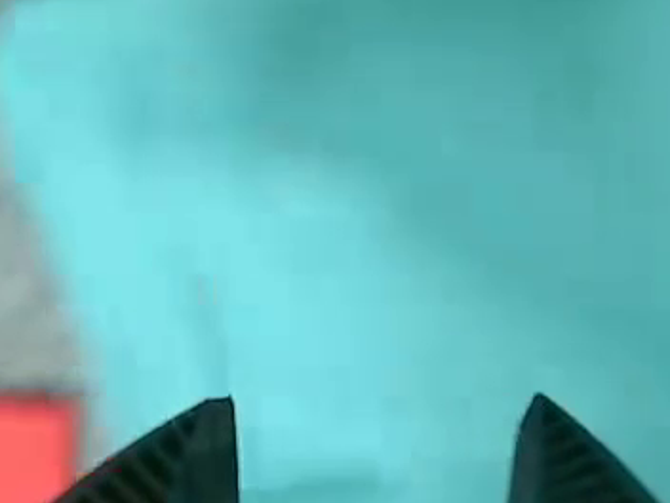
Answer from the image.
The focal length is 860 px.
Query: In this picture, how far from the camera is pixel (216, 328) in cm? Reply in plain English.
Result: Somewhere near 19.1 cm.
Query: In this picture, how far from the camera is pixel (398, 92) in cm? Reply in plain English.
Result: Somewhere near 17.9 cm.
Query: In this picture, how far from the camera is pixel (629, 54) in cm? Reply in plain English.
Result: Somewhere near 17.9 cm.
